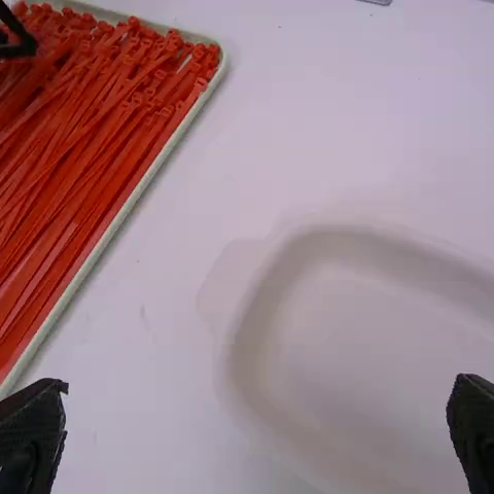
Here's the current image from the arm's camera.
From the fingertips, the distance to the dish at (390, 350) comes to 17.5 centimeters.
